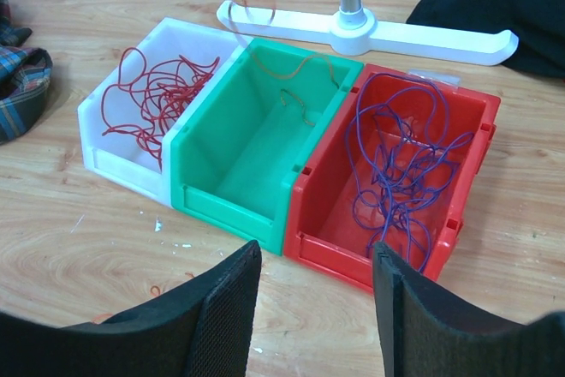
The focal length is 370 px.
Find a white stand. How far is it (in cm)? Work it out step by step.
Pixel: (357, 34)
Opposite edges: (219, 18), (517, 39)
Apparent size = sqrt((517 - 219)^2 + (39 - 18)^2) = 299 px
Physical size ≈ 36.6 cm
Depth = focal length * physical size / apparent size = 370 * 36.6 / 299 = 45.3 cm
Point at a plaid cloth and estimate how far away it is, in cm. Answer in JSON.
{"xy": [11, 68], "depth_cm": 45.4}
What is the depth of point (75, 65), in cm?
51.2
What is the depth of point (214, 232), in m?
0.36
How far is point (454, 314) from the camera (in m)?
0.08
